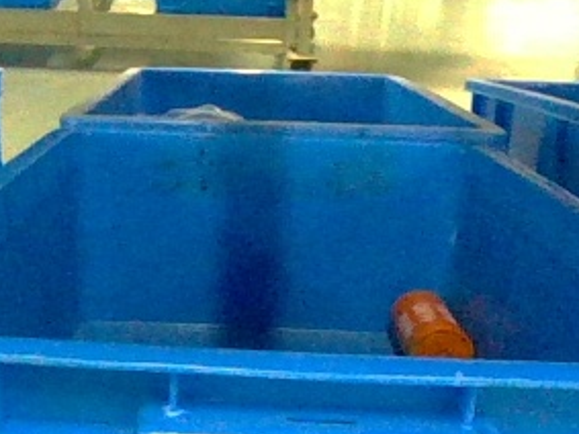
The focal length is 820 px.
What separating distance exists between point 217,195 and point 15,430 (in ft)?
1.372

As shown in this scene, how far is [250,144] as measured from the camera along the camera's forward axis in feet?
2.065

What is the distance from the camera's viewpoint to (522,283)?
50.6cm

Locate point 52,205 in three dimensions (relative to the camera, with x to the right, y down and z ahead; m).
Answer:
(-0.160, -0.008, 0.549)

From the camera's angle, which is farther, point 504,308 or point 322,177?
point 322,177

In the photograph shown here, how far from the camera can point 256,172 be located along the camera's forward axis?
634 millimetres

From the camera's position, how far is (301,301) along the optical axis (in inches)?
25.82

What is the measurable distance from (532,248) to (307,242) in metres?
0.196

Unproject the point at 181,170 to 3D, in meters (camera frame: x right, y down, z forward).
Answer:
(-0.083, -0.034, 0.630)

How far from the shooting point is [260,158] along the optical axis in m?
0.632

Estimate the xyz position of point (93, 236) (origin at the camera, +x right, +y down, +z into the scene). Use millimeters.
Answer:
(-153, 15, 636)

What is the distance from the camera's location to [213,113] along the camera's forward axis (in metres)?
0.878

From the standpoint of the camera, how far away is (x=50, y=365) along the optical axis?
216 mm

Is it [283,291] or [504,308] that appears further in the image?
[283,291]

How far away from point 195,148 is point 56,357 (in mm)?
420

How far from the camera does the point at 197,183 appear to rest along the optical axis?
0.632 meters

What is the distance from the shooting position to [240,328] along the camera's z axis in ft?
2.148

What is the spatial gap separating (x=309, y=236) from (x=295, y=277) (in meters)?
0.034

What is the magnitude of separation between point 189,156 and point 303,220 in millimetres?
100

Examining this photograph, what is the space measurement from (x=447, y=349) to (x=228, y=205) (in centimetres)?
19.5
